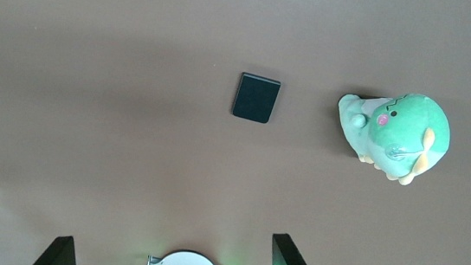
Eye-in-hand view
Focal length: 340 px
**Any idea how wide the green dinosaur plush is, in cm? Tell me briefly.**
16.3 cm or so.

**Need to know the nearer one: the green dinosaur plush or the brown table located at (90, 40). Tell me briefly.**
The green dinosaur plush.

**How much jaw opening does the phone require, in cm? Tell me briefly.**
Somewhere near 7.5 cm.

